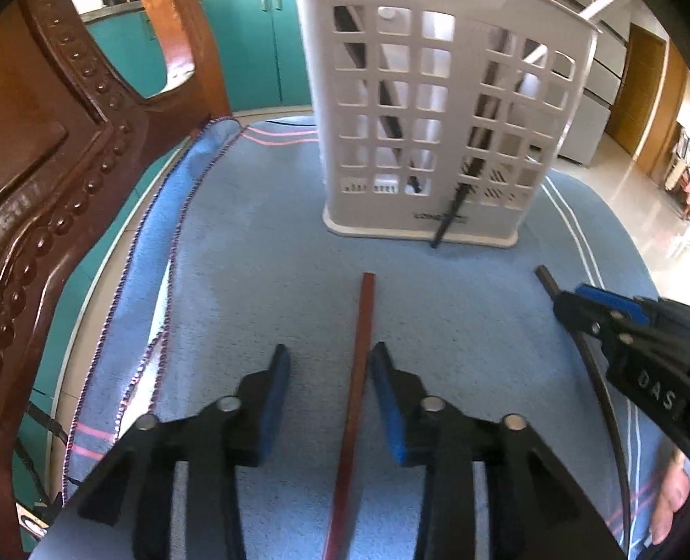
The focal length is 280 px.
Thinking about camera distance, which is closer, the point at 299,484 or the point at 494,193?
the point at 299,484

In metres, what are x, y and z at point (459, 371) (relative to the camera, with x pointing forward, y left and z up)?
(0.121, -0.055, -0.043)

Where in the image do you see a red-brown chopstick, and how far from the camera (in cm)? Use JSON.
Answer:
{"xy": [361, 349], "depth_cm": 12.7}

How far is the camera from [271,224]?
170 mm

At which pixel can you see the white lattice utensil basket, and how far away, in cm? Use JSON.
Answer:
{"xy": [433, 125], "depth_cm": 11.3}

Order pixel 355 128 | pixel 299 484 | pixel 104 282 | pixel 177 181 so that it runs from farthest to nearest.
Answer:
pixel 104 282, pixel 177 181, pixel 355 128, pixel 299 484

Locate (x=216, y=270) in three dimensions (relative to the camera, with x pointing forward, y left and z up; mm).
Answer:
(145, 71, 5)

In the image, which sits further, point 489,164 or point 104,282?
point 104,282

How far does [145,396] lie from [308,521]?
0.093 metres

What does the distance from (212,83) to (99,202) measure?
0.459 ft

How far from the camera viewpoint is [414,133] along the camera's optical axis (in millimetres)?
118

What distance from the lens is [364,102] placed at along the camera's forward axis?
0.352 ft

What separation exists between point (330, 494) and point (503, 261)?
160 mm

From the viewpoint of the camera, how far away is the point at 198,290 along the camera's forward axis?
0.448 ft

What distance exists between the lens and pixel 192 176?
0.166 meters

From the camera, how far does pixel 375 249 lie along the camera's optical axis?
0.539 feet

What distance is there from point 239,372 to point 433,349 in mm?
92

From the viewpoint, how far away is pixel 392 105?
4.23 inches

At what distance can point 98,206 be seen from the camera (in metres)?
0.091
